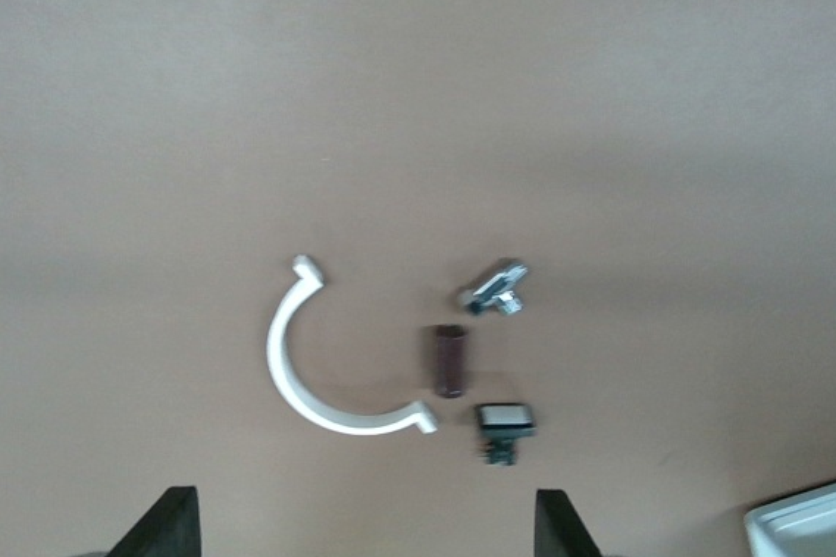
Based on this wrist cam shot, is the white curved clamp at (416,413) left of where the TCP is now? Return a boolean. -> false
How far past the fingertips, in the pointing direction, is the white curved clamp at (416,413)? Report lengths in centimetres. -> around 36.1 centimetres
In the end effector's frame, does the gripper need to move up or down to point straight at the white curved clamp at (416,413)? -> down
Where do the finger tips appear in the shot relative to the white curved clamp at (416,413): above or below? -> below
